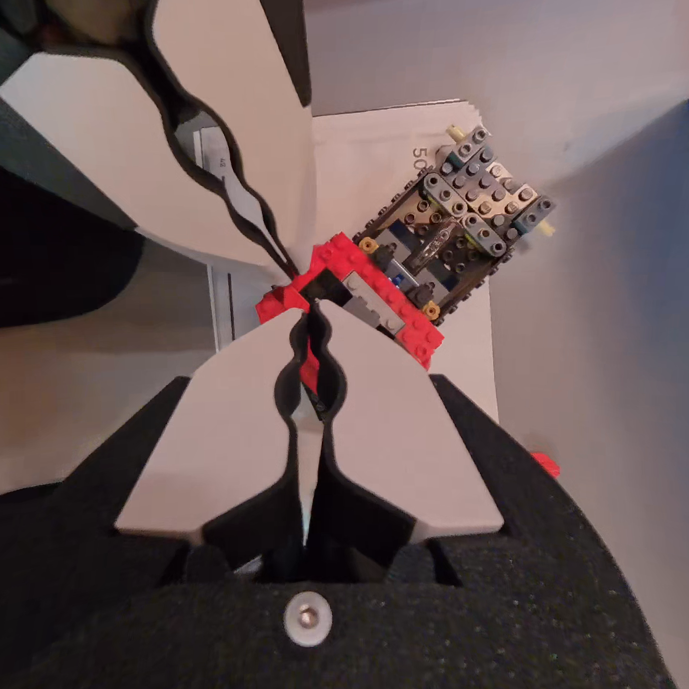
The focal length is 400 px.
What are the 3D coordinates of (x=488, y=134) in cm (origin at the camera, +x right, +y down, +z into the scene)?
(5.9, -8.7, 17.2)

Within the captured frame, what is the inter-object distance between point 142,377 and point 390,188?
149 mm

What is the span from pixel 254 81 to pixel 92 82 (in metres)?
0.04

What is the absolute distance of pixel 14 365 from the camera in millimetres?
185

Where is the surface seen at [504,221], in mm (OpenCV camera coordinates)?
(69, -53, 180)

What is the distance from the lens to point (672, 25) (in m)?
0.19

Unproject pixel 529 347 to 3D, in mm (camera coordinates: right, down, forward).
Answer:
(85, 2, 194)

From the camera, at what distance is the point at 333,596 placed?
5.2cm

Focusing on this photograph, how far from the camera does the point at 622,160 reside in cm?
19.3

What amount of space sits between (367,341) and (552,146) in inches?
5.97

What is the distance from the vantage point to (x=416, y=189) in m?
0.19

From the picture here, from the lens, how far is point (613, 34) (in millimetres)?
191

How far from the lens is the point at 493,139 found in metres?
0.19

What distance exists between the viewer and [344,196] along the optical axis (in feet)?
0.62

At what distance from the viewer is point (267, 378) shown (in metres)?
0.09

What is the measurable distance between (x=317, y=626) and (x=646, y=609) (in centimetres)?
22.2
